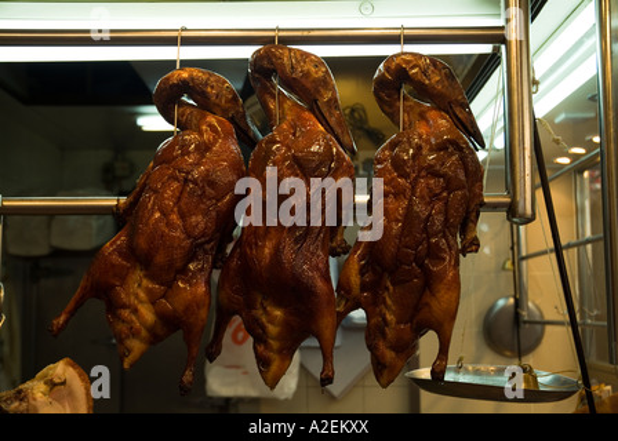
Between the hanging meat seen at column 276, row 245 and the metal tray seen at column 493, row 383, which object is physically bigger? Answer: The hanging meat.
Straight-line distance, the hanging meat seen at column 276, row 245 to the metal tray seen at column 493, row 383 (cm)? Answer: 50 cm.
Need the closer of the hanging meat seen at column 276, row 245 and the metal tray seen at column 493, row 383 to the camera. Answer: The hanging meat.
